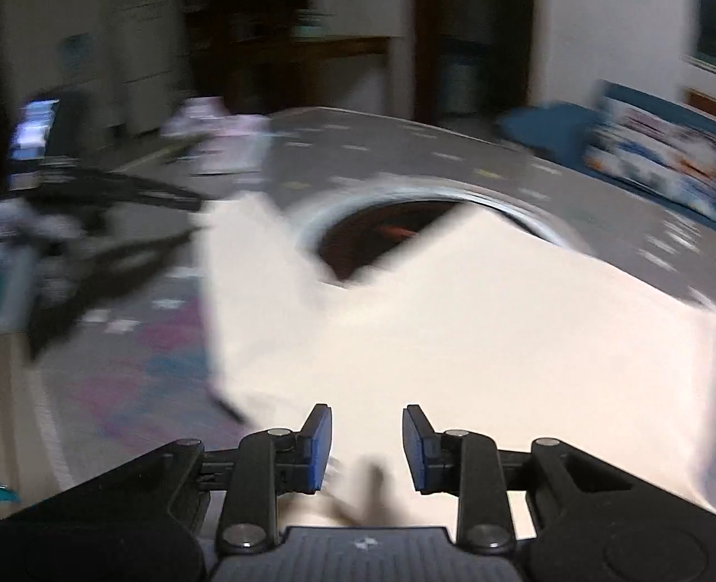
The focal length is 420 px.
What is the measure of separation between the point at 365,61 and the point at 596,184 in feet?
8.288

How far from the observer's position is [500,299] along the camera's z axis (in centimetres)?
30.5

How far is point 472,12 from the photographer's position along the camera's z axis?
3.350 metres

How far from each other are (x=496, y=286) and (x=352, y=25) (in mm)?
2851

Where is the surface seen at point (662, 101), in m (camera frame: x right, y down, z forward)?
(1.406, -0.914, 1.383)

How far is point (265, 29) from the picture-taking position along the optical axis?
3.169m

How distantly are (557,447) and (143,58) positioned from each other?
459.0cm

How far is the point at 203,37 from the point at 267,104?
4.580ft

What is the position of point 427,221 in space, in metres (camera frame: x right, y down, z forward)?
(0.072, -0.073, 0.422)

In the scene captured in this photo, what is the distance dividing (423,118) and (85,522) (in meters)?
2.924

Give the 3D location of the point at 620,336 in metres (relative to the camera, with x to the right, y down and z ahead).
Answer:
(0.195, 0.032, 0.262)

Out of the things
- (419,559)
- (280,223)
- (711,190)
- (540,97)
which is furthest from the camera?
(540,97)

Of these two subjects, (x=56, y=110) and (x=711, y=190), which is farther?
(x=711, y=190)

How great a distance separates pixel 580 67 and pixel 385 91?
4.425ft

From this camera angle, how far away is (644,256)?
1.173 feet

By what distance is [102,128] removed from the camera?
3379mm

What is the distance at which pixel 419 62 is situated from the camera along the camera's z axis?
236.7 centimetres

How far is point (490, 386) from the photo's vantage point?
0.235 m

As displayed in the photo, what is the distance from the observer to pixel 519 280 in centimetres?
32.3

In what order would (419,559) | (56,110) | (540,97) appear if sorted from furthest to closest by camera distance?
(540,97) → (56,110) → (419,559)

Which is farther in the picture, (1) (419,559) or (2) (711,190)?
(2) (711,190)

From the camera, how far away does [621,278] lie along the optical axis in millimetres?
318

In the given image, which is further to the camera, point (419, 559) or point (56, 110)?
point (56, 110)
